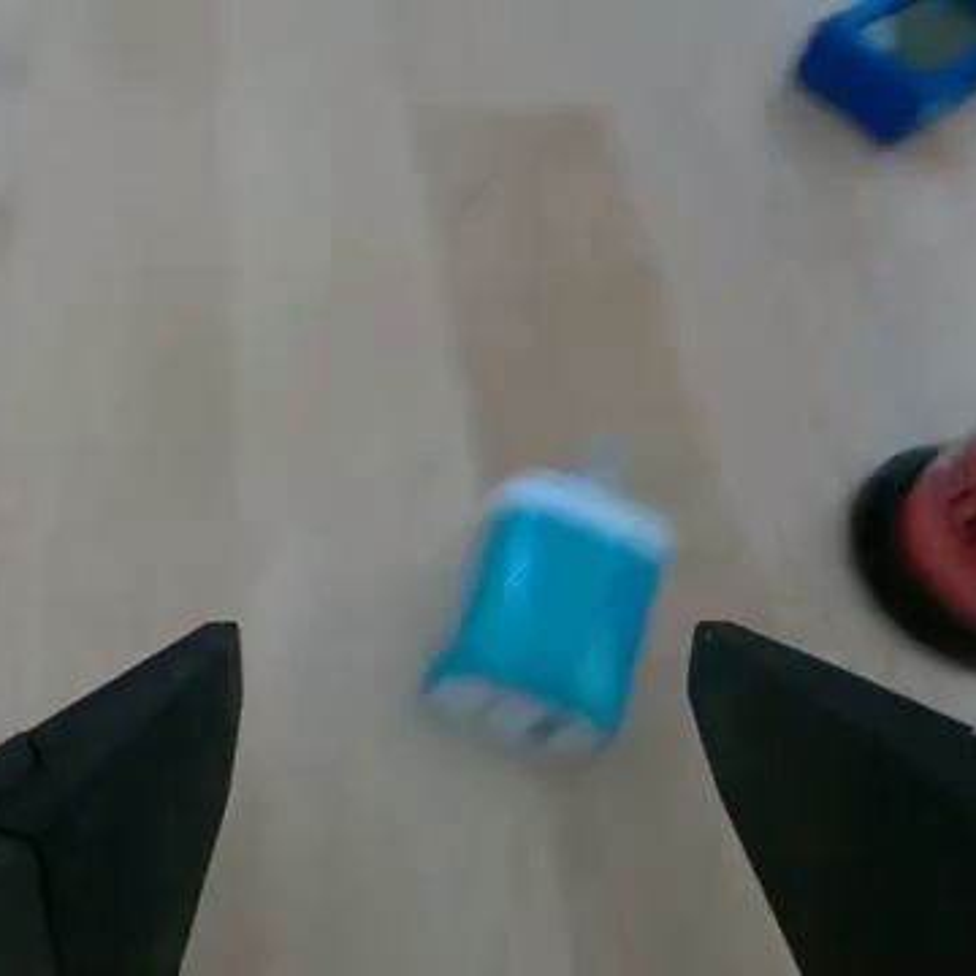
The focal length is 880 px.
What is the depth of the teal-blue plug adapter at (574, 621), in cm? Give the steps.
True size ≈ 2.7 cm
Endpoints: (464, 579), (642, 647)
Apparent size = √((642 − 464)² + (647 − 579)²) = 191 px
Distance = focal length × true size / apparent size = 880 × 2.7 / 191 = 12.4 cm
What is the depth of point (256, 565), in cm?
15.4
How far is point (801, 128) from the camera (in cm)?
22.0
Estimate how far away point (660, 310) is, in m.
0.189
